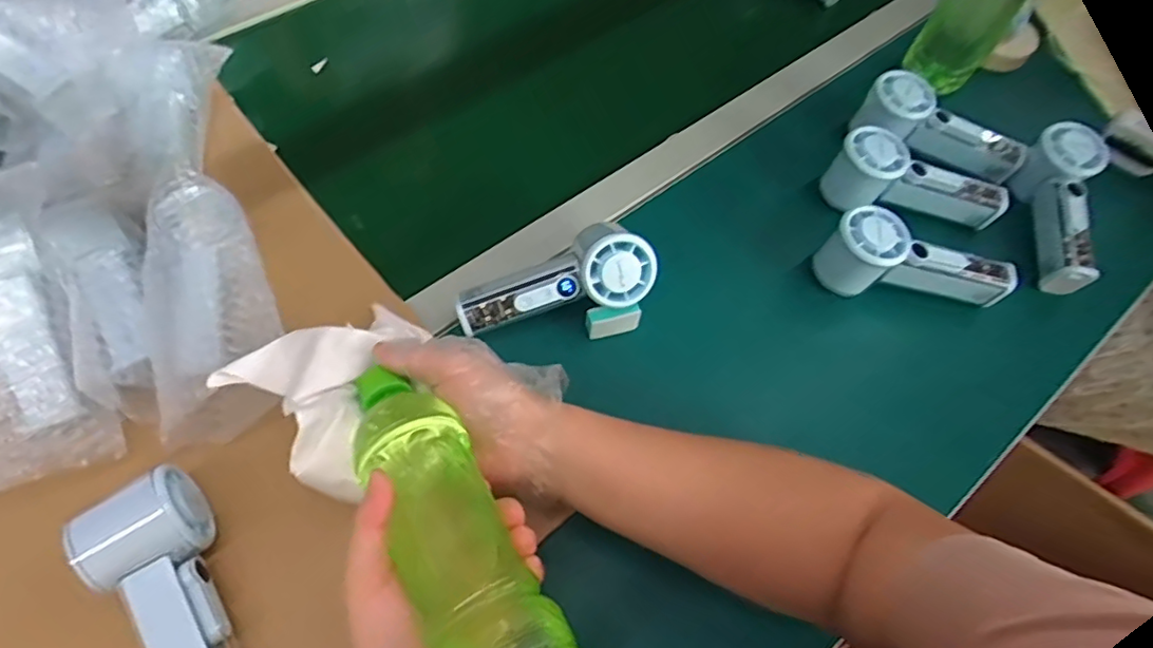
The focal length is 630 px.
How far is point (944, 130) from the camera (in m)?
0.58
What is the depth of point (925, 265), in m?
0.51
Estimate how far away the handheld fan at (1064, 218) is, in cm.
58.1
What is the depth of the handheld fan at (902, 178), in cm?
57.1
